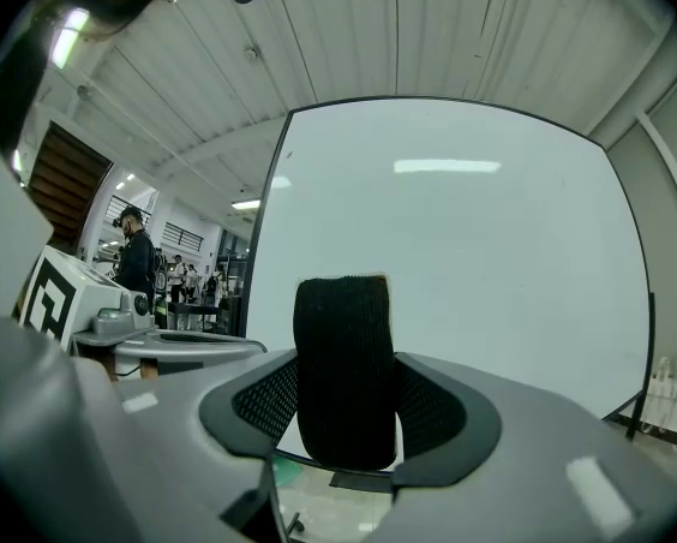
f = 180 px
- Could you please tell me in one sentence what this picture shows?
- A grey gripper is holding a dark, ribbed, block-shaped object in front of a large whiteboard.
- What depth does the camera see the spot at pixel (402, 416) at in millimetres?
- Roughly 74mm
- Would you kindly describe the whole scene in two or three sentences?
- This is a wide-angle view of an indoor space with a pale ribbed ceiling and bright lights. A big whiteboard fills much of the view, and a gripper in front of it holds a black block-like object. On the left there is a white box with a black pattern, with a busy room beyond it.
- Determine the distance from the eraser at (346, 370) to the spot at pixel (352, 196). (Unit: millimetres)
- Roughly 308mm
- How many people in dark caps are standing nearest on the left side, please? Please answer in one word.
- One
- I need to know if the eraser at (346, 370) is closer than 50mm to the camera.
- No
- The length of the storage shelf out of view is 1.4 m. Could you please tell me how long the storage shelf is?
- The storage shelf is 1.4 m long.
